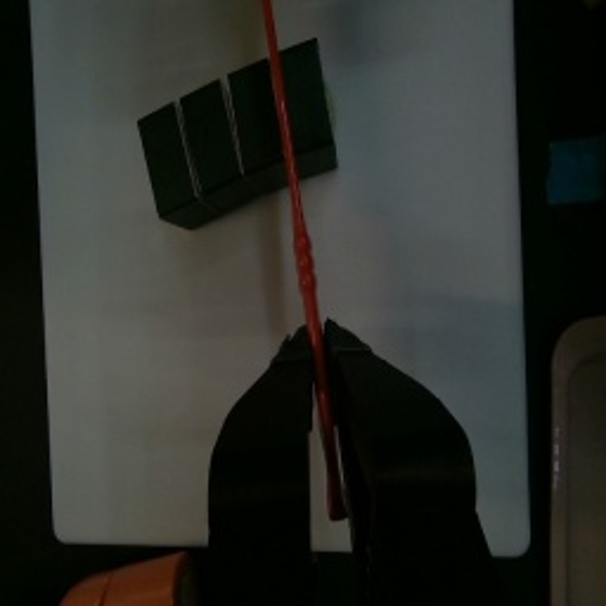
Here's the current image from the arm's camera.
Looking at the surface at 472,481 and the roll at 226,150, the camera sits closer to the surface at 472,481.
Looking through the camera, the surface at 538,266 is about 185 mm away.
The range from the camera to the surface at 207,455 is 209 mm.
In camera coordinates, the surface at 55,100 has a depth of 213 mm.
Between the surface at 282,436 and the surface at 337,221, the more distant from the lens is the surface at 337,221.
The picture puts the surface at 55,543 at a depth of 224 mm.
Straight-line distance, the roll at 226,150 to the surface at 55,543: 208 mm.
